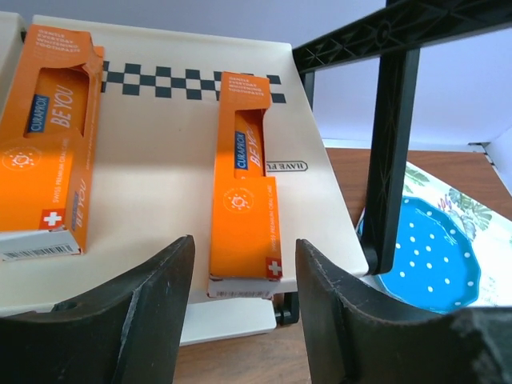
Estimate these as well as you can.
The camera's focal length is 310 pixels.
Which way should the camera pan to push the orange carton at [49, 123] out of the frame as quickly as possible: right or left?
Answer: right
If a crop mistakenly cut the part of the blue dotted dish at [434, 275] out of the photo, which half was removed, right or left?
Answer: right
